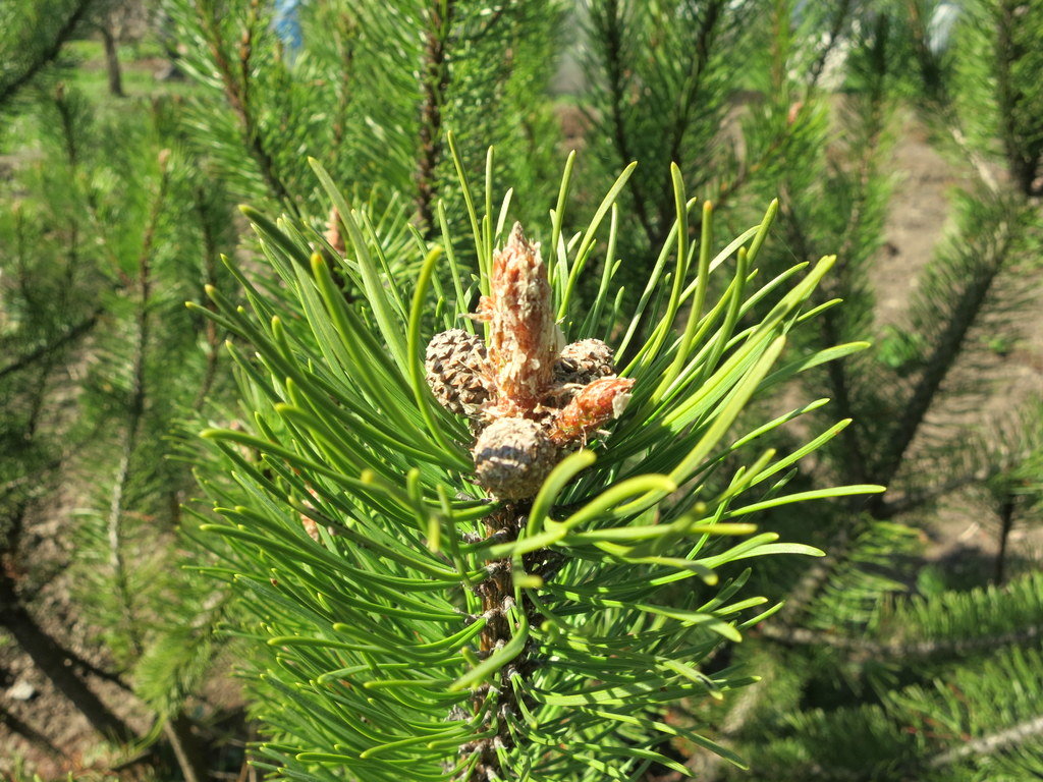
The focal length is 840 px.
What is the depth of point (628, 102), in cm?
36.7
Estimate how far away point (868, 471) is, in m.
0.538
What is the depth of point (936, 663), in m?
0.519
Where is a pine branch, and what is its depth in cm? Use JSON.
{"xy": [134, 408], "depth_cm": 49.2}
